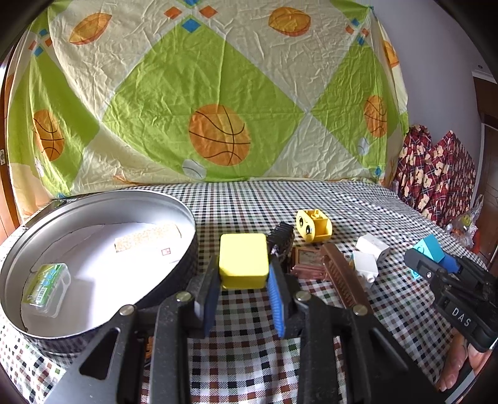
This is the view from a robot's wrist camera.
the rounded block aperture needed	2.9 centimetres
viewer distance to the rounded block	10.9 centimetres
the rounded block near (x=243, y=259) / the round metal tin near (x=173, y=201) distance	16.8 centimetres
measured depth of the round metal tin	24.2 centimetres
